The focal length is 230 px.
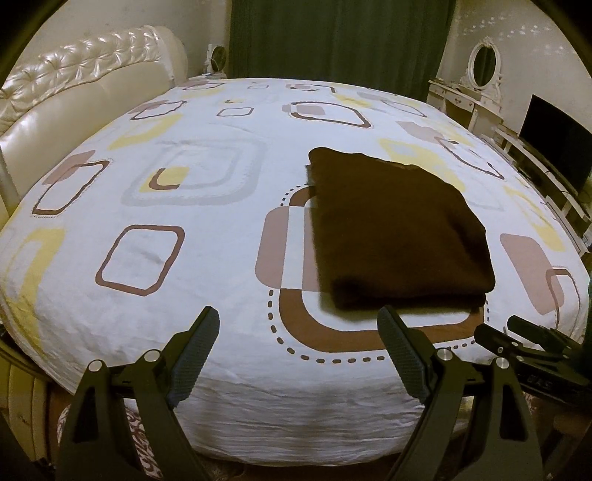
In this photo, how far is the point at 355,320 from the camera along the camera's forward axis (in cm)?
19.8

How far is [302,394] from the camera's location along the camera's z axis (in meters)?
0.150

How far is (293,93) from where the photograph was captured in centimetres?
86.3

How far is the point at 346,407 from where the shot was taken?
0.470 ft

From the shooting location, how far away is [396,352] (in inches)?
3.48

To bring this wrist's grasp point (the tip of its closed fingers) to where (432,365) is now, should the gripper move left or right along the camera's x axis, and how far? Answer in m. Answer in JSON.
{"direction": "right", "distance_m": 0.051}

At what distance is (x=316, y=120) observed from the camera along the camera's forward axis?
581 mm

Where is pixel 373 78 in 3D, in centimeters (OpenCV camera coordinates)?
(94.9, -209.3, 213.7)

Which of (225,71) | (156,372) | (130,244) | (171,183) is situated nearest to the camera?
(156,372)

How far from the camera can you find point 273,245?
25.4 centimetres

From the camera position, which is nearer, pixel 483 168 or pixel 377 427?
pixel 377 427

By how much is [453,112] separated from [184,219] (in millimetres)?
2862

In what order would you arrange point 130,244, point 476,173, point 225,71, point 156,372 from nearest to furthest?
point 156,372 → point 130,244 → point 476,173 → point 225,71

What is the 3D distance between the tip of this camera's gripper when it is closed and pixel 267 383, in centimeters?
8.2

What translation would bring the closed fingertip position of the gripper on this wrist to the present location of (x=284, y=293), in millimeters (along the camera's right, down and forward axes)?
(-12, 10, 83)

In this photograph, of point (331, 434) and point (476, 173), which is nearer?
point (331, 434)

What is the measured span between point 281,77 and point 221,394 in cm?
299.1

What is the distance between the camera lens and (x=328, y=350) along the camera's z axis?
0.177 metres

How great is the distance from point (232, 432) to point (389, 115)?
3.240 ft

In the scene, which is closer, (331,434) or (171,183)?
(331,434)

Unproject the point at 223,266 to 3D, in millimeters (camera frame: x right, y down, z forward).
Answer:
(-79, 21, 231)

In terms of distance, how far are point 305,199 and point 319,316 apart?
0.173 metres

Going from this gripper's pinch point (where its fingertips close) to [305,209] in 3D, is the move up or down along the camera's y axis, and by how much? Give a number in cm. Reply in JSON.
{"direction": "up", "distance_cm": 8.5}

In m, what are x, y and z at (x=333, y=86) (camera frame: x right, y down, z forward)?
(0.217, -0.977, 1.116)

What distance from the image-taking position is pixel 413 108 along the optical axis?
3.188 ft

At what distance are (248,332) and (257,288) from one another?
4.7 centimetres

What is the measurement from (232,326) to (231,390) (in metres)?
0.058
